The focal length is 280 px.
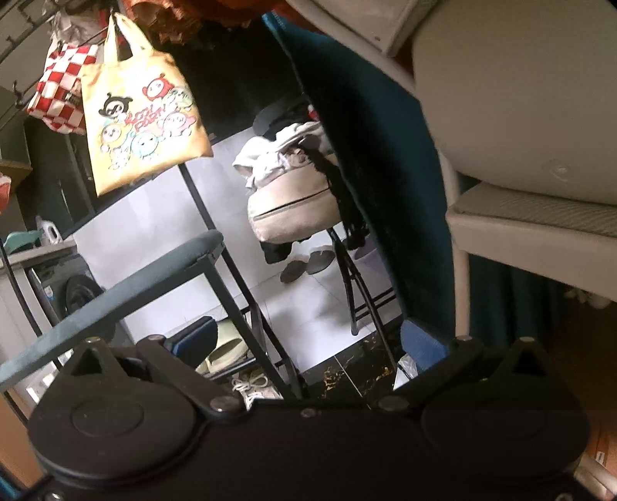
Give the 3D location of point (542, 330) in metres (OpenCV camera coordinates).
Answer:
(0.426, 0.146, 0.378)

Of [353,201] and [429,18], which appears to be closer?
[429,18]

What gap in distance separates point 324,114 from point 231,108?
167.4 cm

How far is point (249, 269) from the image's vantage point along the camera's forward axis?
190.3cm

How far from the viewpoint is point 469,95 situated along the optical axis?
0.17 meters

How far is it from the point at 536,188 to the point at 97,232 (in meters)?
2.25

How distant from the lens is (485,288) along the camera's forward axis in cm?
36.7

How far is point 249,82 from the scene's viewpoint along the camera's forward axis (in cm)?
171.9

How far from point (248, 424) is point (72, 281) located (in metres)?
1.96

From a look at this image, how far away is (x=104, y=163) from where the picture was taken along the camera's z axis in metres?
0.53

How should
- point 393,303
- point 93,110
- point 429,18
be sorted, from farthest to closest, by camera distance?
point 393,303
point 93,110
point 429,18

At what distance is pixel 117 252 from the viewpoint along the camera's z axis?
1.70 m

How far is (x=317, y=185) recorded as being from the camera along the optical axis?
0.43 metres

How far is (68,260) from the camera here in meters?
1.44

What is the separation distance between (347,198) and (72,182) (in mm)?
2274

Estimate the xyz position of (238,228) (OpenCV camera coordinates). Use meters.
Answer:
(-0.456, -0.147, 1.858)

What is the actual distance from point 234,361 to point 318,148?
16.54 inches

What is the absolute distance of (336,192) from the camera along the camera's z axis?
424 mm

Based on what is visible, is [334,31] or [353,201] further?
[353,201]

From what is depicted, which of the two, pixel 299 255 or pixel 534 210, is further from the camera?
pixel 299 255

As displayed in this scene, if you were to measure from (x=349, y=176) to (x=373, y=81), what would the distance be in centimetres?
14.4

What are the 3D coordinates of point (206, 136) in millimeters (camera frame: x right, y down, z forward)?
(-261, -292, 663)

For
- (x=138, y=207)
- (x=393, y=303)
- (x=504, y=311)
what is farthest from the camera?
(x=138, y=207)
